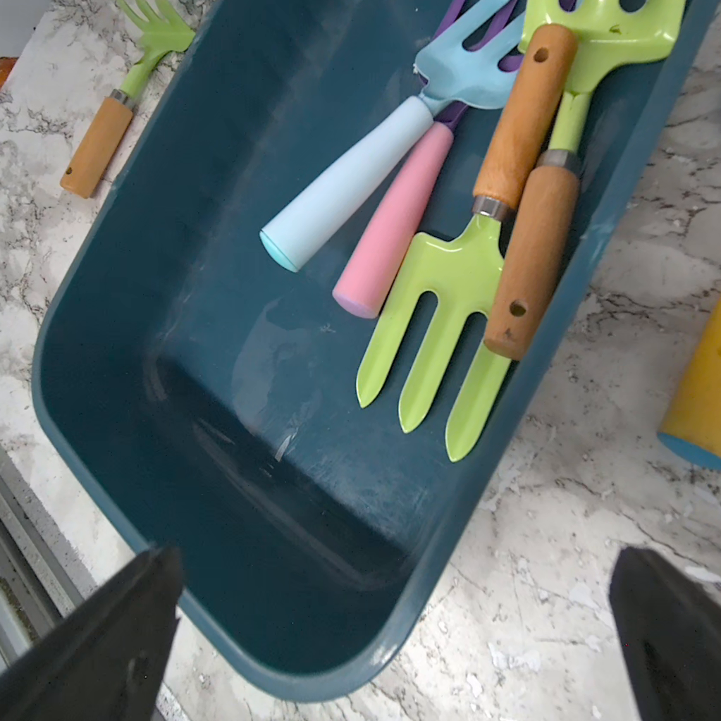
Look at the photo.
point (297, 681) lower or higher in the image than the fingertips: Lower.
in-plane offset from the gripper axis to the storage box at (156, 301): Left: 15 cm; down: 4 cm.
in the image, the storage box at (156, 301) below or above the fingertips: Above.
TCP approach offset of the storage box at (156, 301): 21 cm.
